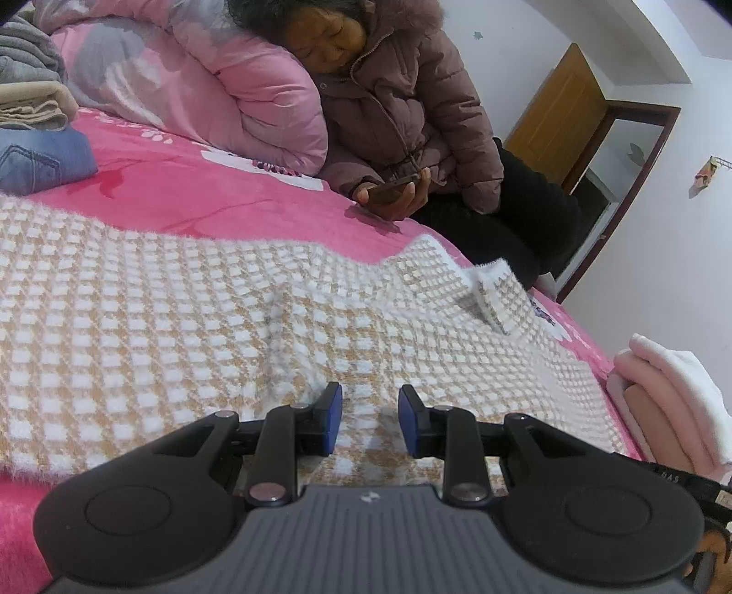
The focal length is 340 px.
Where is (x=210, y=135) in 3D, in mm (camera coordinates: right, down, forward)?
(-242, -270, 430)

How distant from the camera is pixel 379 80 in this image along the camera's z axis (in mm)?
493

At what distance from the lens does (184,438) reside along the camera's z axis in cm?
7.7

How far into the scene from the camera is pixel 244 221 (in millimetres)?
280

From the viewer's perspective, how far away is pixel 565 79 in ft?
4.87

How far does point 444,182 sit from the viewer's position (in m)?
0.68

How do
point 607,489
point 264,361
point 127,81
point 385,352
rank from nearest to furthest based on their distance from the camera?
point 607,489 → point 264,361 → point 385,352 → point 127,81

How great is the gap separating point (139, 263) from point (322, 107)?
0.51 meters

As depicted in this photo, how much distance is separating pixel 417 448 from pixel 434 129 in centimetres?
68.6

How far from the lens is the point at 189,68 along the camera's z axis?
35.9cm

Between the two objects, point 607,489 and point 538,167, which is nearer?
point 607,489

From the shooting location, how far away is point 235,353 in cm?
15.1

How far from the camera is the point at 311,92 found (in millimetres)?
452

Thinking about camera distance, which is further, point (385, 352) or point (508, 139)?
point (508, 139)

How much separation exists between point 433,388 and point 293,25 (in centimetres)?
53.1

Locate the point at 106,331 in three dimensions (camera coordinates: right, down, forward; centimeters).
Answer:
(-11.1, 0.8, 11.3)

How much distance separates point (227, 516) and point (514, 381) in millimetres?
241
